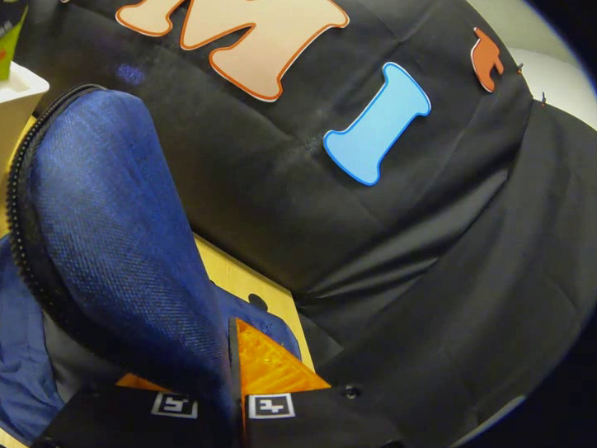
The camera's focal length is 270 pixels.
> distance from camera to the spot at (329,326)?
Around 0.704 m
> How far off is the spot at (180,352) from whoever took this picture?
Around 0.073 m
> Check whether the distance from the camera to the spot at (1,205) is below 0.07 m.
No
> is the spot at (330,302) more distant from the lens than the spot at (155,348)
Yes
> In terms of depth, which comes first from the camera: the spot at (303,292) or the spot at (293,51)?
The spot at (293,51)
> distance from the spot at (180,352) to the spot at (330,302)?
Around 0.641 m
